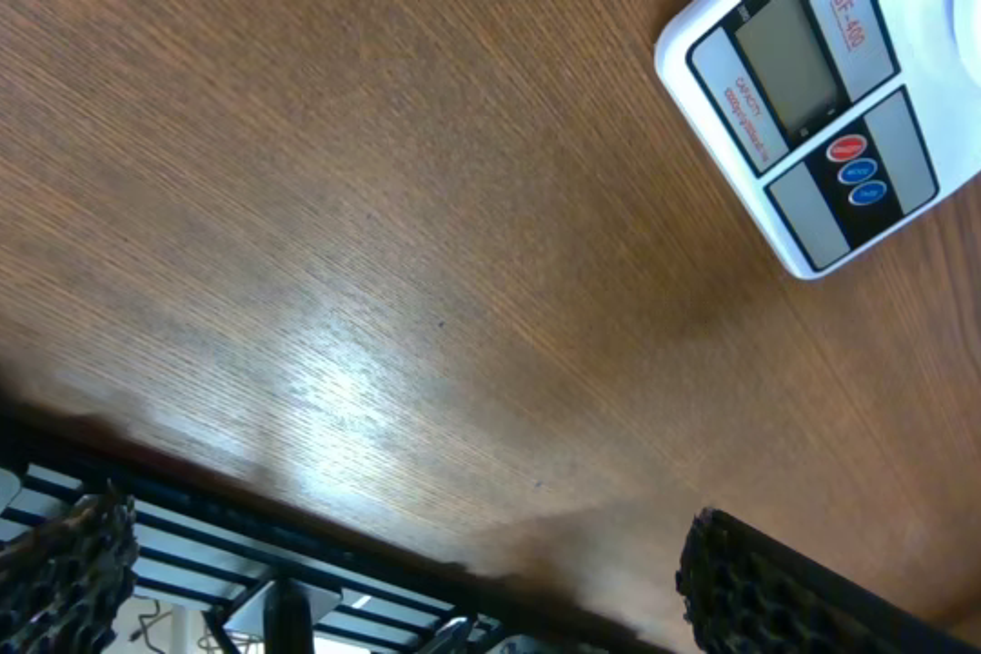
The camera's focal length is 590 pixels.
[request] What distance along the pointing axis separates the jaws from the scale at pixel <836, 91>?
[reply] About 15.9 cm
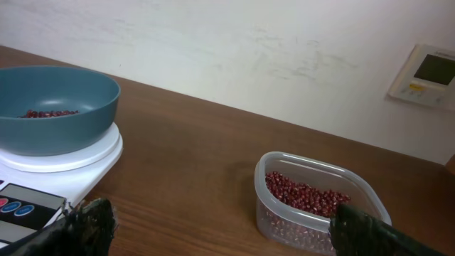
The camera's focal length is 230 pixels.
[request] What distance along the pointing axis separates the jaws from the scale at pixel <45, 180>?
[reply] About 14.4 cm
